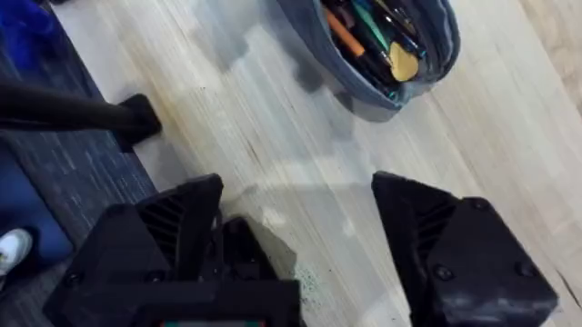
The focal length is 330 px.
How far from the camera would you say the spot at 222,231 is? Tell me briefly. The spot at 222,231 sits about 35.7 centimeters away.
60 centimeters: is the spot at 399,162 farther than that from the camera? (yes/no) no
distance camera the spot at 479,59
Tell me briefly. About 36.5 centimeters.
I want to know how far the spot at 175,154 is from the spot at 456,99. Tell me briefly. ~31.5 centimeters
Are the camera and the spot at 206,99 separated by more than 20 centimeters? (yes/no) yes
